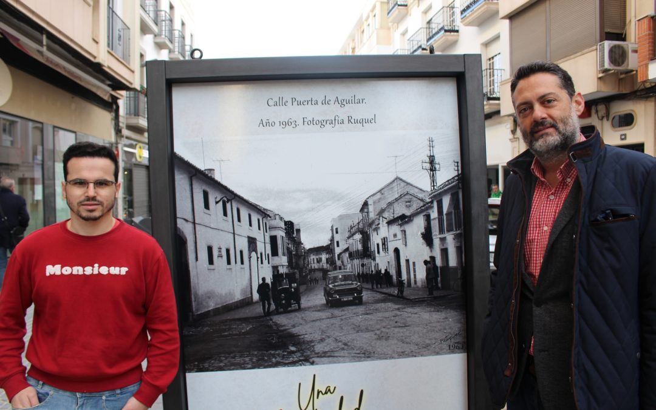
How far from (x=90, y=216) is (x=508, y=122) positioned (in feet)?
66.5

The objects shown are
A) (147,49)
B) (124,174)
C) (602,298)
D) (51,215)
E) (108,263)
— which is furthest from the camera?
(147,49)

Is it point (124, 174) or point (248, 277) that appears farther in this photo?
point (124, 174)

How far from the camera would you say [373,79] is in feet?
6.78

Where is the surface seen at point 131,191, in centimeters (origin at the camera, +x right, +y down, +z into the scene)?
(-867, -59, 2072)

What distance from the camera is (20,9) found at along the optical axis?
7.42 meters

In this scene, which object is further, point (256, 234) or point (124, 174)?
point (124, 174)

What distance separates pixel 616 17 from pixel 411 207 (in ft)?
47.6

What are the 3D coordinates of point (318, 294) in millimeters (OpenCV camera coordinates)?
(-43, 408, 2129)

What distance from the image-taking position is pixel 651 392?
155 centimetres

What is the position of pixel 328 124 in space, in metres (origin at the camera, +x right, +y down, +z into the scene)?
(0.00, -0.35, 2.07)

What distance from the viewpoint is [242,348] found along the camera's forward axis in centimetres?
210

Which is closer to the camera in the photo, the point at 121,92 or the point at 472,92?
the point at 472,92

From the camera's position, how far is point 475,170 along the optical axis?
2.06 m

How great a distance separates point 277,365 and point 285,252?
51 centimetres

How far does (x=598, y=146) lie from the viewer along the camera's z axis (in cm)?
168

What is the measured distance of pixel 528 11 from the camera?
53.7ft

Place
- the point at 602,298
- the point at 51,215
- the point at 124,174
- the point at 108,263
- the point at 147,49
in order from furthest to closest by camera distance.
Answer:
the point at 147,49, the point at 124,174, the point at 51,215, the point at 108,263, the point at 602,298

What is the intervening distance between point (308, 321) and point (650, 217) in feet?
4.52

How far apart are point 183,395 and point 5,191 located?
22.0ft

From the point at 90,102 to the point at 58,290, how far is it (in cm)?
1271

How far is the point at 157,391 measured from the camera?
1837mm

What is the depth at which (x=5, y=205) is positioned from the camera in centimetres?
701
